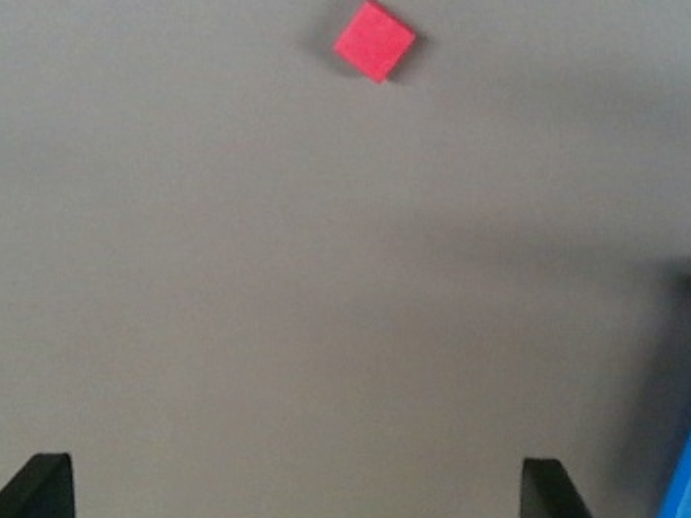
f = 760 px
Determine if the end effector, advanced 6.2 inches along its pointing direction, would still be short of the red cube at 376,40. yes
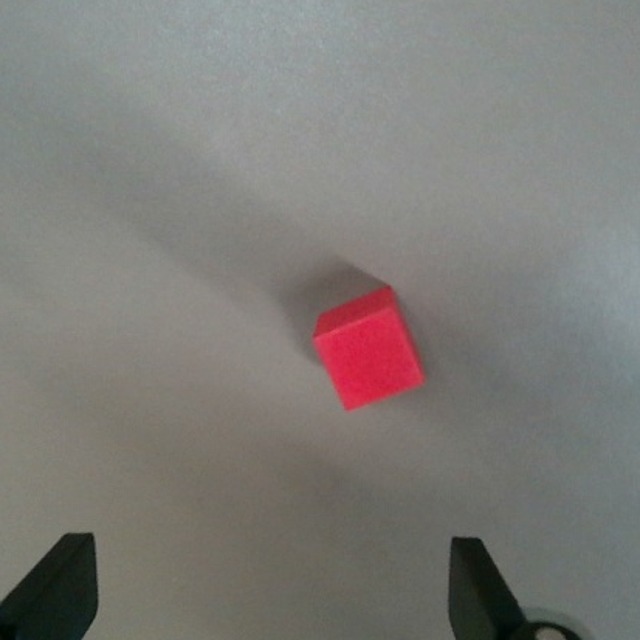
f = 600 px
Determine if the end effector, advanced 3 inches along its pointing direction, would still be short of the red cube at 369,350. no
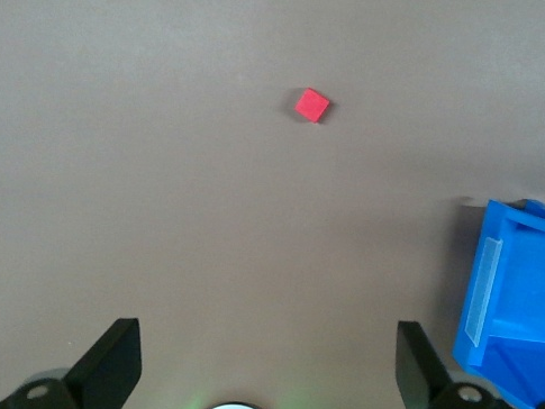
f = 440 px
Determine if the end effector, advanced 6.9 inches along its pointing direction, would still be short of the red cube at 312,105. yes
